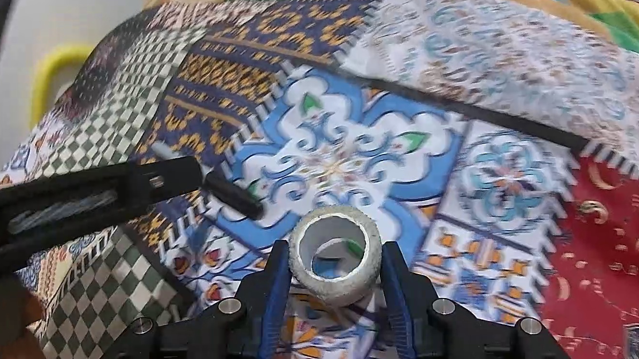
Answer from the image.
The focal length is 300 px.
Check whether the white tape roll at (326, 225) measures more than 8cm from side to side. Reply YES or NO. NO
